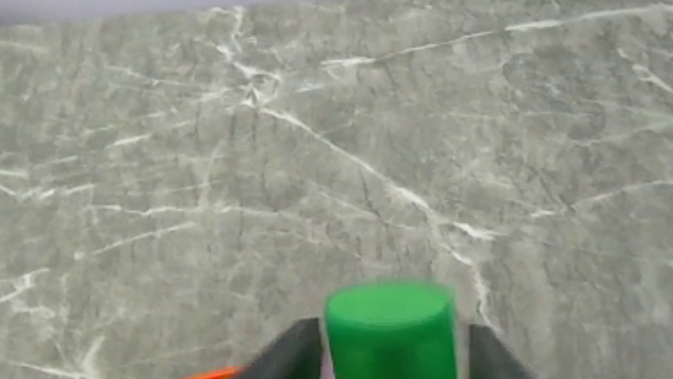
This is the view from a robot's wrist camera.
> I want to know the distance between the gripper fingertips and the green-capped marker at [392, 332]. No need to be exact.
around 0.02 m
